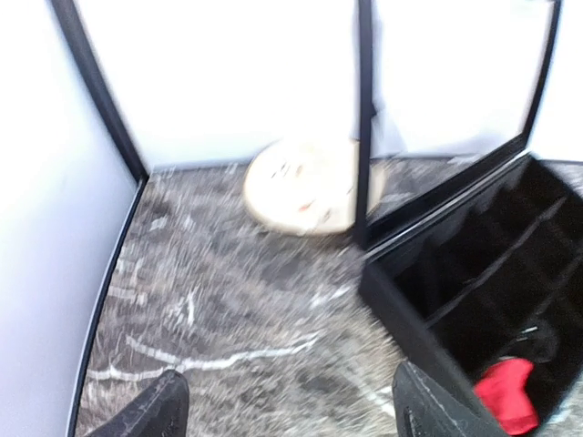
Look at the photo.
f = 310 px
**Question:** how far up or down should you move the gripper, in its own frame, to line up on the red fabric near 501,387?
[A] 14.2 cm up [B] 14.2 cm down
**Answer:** B

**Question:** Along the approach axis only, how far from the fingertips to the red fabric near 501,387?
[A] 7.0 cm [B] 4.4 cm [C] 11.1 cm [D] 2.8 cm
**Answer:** A

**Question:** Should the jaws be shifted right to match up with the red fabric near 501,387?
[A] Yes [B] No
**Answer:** A

